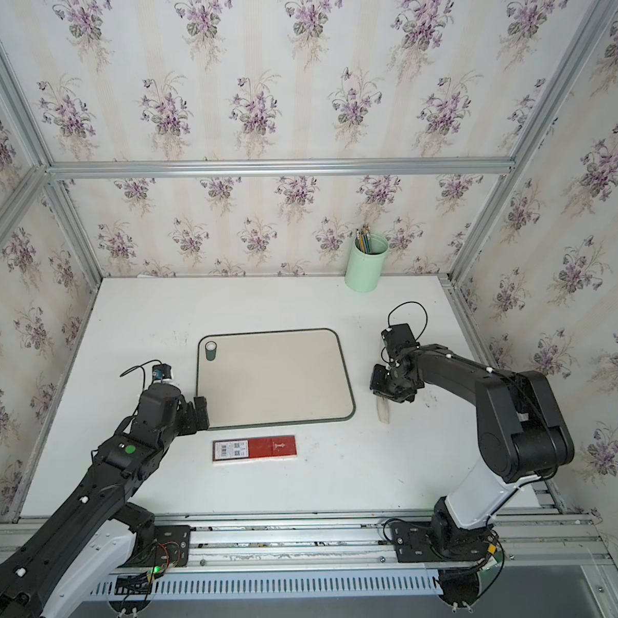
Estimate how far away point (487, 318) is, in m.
1.122
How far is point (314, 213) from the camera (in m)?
1.110
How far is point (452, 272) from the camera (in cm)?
125.4
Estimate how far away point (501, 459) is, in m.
0.487
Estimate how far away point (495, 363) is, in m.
1.083
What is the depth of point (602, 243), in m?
0.776
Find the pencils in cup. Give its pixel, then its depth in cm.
(362, 240), 110.9 cm
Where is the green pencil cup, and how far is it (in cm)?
(363, 272), 114.4 cm
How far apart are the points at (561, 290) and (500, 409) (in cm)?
57.3
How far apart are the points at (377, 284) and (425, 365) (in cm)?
58.1
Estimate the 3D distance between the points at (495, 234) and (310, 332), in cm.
60.9
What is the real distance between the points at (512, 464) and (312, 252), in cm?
84.5
